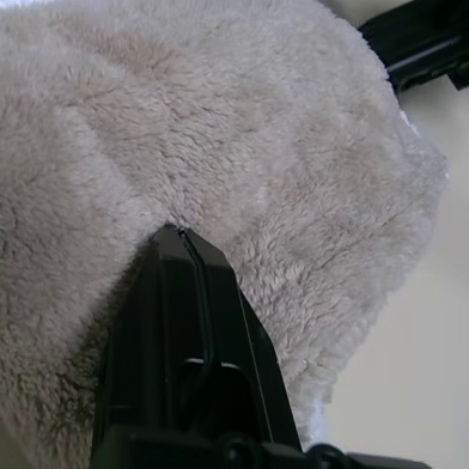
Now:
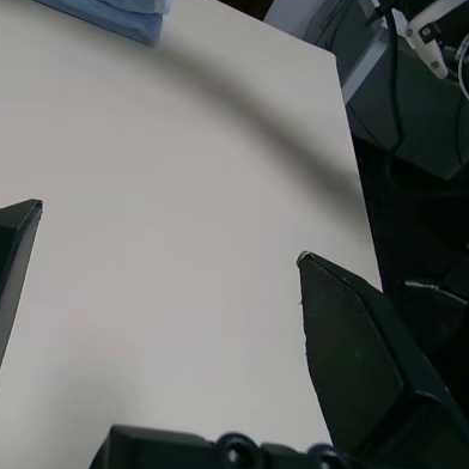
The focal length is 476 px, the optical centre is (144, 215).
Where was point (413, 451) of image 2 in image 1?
on the gripper
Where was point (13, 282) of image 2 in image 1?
on the gripper
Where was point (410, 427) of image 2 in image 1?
on the gripper
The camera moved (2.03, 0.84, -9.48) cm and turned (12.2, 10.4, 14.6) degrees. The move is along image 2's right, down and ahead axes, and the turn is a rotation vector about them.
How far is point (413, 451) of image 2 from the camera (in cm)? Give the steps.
Same point in image 1: it moves with the camera, so can't triangulate
Depth by eye ≈ 8.1 cm
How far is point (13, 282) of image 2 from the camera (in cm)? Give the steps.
Same point in image 1: it moves with the camera, so can't triangulate
Depth by eye ≈ 9.6 cm
